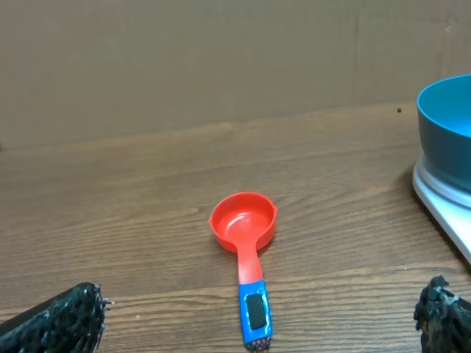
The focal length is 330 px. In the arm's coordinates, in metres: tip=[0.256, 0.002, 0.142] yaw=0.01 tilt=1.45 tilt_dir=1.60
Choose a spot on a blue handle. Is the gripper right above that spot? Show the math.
Blue handle: at (256, 311)
Where the gripper would land: below the picture
Error right in the picture ≈ -0.021 m
Error up in the picture ≈ 0.093 m
Picture right, in the arm's axes = (cos(yaw), sin(yaw)) = (cos(0.01), sin(0.01)) = (1.000, 0.010)
Picture up, in the arm's axes = (-sin(yaw), cos(yaw)) = (-0.010, 1.000)
Move = error right * picture right + error up * picture up = -0.021 * (1.000, 0.010) + 0.093 * (-0.010, 1.000) = (-0.022, 0.093) m
New position = tip + move = (0.256, 0.002) + (-0.022, 0.093) = (0.234, 0.095) m
Distance to move = sqrt((-0.022)^2 + 0.093^2) = 0.096 m
Lined up (within 0.02 m)? 0.096 >= 0.02, so no
